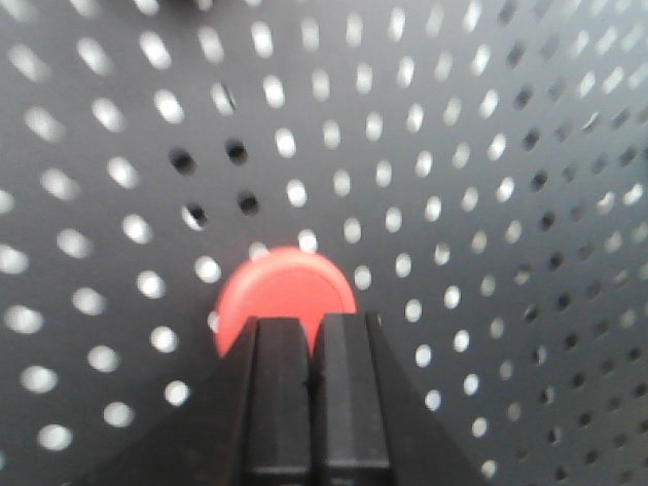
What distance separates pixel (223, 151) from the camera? ~14.6 cm.
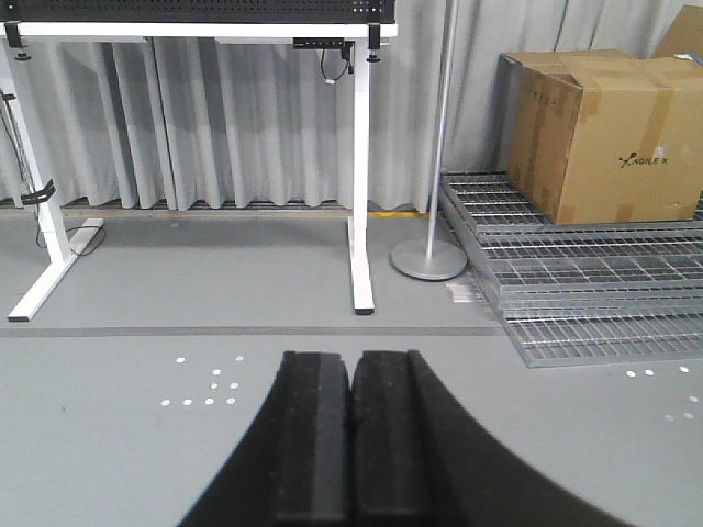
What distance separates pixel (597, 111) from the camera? ~163.3 cm.
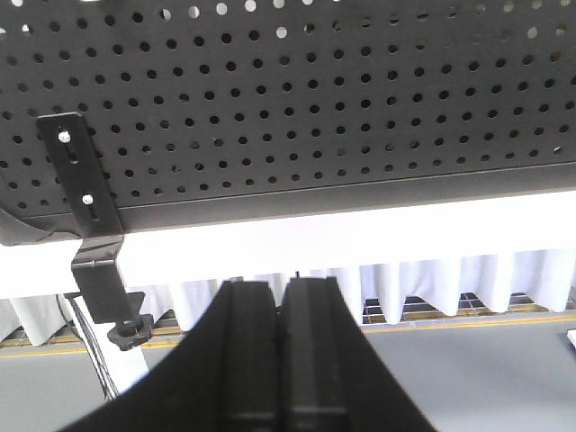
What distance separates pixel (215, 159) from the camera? ~28.8 cm.
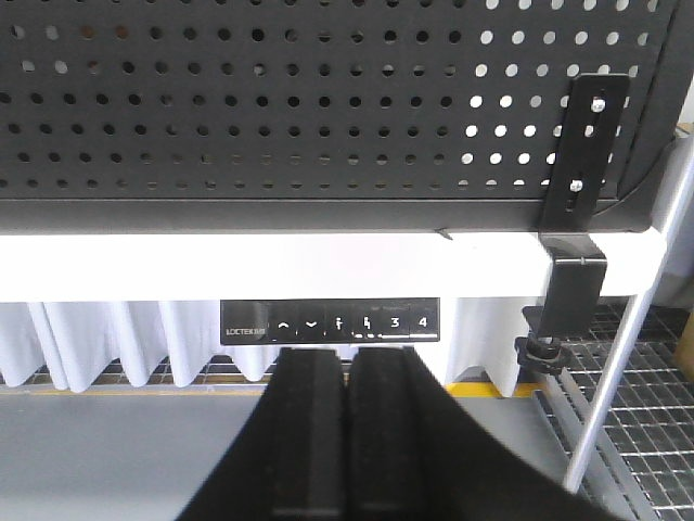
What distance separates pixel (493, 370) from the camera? ~130.8 cm.
